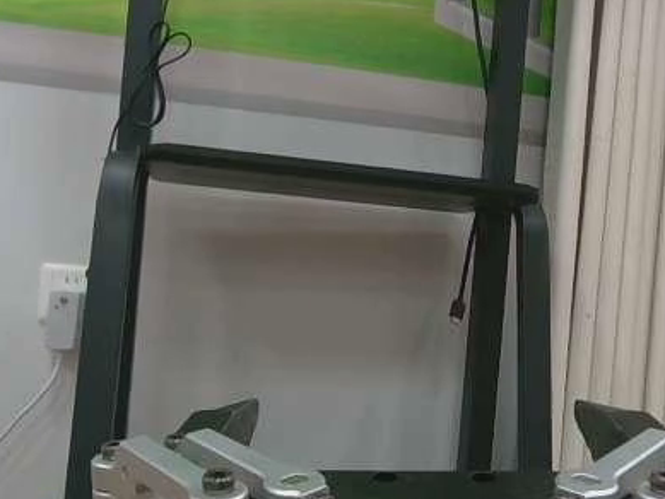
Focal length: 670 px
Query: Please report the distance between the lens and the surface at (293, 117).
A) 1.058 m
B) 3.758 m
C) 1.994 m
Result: A
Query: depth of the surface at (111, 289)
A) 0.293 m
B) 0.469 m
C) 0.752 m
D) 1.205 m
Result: C
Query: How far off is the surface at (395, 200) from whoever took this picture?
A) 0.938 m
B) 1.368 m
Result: A
